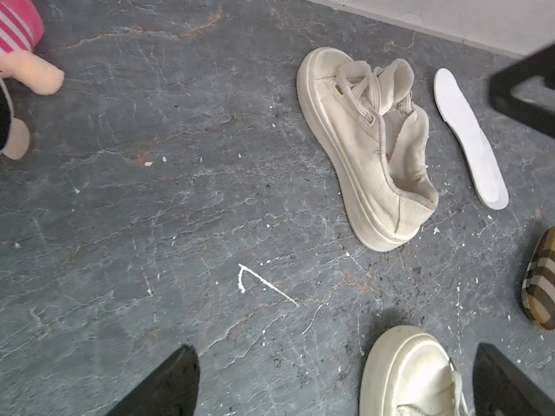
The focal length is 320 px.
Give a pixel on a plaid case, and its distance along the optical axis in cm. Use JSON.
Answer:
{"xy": [548, 276], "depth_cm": 37.5}

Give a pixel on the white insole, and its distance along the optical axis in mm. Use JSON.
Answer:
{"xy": [469, 137], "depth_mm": 468}

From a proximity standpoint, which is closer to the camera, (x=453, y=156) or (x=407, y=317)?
(x=407, y=317)

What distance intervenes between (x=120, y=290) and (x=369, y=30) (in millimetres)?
479

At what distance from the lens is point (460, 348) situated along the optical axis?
1.153ft

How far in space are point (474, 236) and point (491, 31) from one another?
1.504 ft

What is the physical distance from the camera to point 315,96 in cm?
36.9

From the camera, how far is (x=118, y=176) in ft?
1.06

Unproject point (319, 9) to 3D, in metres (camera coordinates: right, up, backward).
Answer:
(0.067, 0.289, -0.479)

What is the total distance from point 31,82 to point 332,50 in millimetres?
297

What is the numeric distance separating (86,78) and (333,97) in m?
0.25

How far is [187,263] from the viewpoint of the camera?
0.31 m

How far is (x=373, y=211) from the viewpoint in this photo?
0.33m

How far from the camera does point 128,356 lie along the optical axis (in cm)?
28.2

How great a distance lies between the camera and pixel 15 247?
289 millimetres

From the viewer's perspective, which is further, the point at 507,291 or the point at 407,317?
the point at 507,291

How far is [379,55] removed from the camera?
482 millimetres

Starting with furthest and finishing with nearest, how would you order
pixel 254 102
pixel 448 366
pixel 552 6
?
pixel 552 6 → pixel 254 102 → pixel 448 366

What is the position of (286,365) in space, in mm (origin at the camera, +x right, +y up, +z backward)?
(11, -133, -304)
